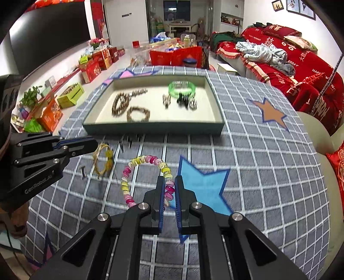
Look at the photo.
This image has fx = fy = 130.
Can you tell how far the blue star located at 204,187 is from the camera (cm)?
19.2
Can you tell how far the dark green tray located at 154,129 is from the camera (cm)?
24.5
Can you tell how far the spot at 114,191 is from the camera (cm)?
19.1
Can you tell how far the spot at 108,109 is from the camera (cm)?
31.4
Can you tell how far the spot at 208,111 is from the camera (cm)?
29.4
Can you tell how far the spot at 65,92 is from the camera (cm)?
130.1
